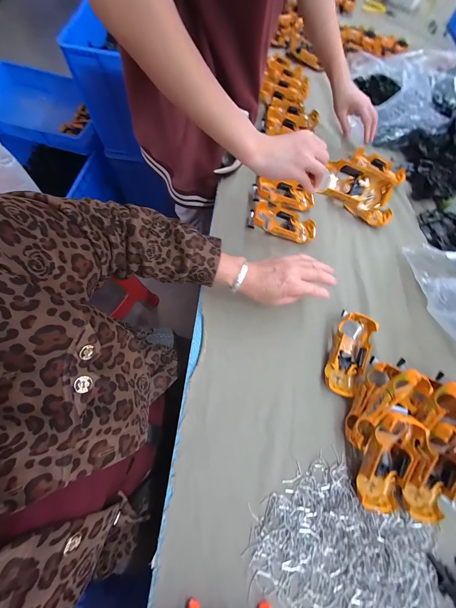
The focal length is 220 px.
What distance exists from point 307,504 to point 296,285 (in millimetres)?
295

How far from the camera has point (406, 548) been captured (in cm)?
28.2

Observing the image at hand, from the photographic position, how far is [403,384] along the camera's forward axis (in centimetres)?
32.4

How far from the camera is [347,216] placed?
1.578 ft

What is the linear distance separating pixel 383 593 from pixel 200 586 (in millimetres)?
221

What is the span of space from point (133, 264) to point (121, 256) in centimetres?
3.4

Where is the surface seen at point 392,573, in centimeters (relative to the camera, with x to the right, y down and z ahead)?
(20.2, 33.0, 27.0)

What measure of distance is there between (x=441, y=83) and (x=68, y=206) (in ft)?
3.351

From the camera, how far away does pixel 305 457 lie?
0.317m

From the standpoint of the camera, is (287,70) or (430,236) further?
(287,70)

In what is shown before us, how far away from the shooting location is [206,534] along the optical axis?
0.281 metres

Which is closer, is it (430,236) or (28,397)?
(28,397)

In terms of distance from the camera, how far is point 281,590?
265 millimetres

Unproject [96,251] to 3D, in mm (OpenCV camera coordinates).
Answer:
(-150, -61, 252)

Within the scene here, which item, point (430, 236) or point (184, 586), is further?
point (430, 236)

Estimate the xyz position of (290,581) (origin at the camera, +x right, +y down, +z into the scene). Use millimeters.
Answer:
(77, 339, 269)

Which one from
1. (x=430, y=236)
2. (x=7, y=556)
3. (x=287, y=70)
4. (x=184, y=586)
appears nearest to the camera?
(x=7, y=556)

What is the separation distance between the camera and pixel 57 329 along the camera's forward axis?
17.7 centimetres

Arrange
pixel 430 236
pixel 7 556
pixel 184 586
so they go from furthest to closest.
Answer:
pixel 430 236 > pixel 184 586 > pixel 7 556

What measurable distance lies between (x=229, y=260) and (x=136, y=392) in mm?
217

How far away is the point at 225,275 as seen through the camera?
324 millimetres

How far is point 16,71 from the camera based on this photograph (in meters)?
1.013

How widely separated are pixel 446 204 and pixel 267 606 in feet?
2.557
